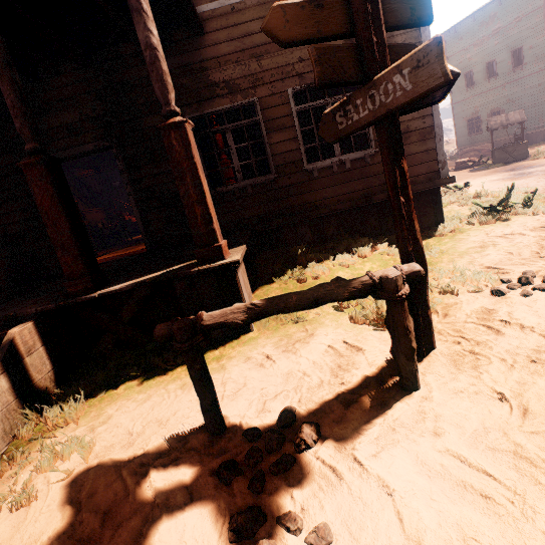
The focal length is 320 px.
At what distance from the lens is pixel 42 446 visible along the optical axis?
9.12 ft

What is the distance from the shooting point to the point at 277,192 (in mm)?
6402

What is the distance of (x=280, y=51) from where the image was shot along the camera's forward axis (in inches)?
226

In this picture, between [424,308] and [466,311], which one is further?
[466,311]

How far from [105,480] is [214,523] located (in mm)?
975

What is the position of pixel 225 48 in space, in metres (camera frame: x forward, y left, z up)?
(5.72, 0.87, 4.13)

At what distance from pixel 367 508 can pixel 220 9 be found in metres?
7.23

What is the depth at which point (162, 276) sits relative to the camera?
379 cm

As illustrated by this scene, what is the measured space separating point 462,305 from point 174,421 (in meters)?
3.03

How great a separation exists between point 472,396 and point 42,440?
3.39 meters

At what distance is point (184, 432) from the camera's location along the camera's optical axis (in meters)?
2.62

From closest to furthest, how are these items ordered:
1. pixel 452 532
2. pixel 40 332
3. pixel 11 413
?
pixel 452 532 → pixel 11 413 → pixel 40 332

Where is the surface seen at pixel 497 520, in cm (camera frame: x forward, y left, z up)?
(151, -102, -112)

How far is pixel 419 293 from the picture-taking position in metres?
2.61

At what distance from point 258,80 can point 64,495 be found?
251 inches

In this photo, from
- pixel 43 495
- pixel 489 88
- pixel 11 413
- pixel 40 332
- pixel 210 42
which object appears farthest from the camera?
pixel 489 88

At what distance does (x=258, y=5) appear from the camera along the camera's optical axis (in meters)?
5.56

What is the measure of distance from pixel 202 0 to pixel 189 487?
715 cm

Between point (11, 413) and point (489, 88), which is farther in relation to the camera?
point (489, 88)

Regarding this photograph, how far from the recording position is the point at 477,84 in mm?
26670

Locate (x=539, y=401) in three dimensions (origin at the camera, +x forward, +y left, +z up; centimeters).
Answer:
(203, -166, -80)

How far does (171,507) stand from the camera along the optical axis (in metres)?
1.99

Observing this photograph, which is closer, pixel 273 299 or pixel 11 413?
pixel 273 299
